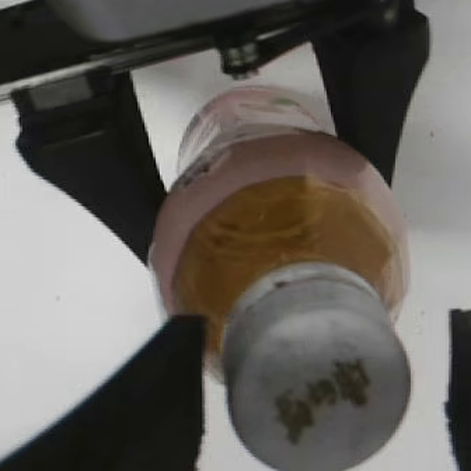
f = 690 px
How far the fingers are from the white cap @ <314, 379>?
=> about 1.9 centimetres
